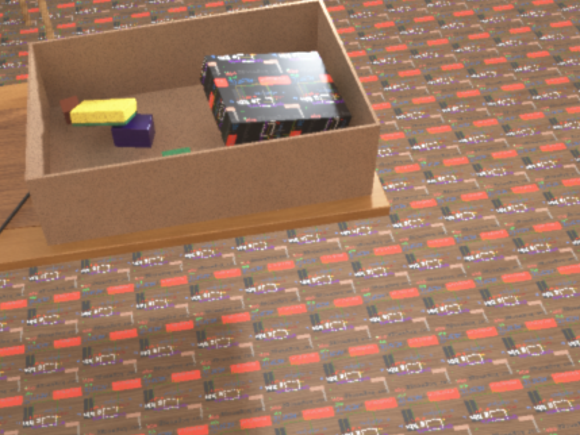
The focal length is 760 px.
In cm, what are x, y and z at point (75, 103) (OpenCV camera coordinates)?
(-44.1, -23.6, 152.1)

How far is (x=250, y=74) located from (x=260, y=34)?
22.9 centimetres

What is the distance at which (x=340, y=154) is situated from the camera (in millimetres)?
1334

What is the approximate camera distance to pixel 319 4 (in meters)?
1.56

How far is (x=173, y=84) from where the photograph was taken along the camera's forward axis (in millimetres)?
1627

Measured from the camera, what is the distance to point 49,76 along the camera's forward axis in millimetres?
1535

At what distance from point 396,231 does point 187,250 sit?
63.4 cm

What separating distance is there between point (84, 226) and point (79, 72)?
0.40 m

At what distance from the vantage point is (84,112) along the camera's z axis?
143.1 centimetres

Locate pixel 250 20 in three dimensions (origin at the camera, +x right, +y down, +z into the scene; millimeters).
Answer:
(-80, -404, 1555)

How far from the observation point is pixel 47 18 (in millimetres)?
2722

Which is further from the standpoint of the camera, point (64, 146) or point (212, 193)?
point (64, 146)

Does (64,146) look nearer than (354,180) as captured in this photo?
No

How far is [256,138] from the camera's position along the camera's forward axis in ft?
4.42

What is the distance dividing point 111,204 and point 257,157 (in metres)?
0.27

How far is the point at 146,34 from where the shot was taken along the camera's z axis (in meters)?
1.52

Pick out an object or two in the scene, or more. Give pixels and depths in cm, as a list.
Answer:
- block (135, 133): 147.8 cm
- box (271, 96): 136.6 cm
- sponge (103, 112): 142.6 cm
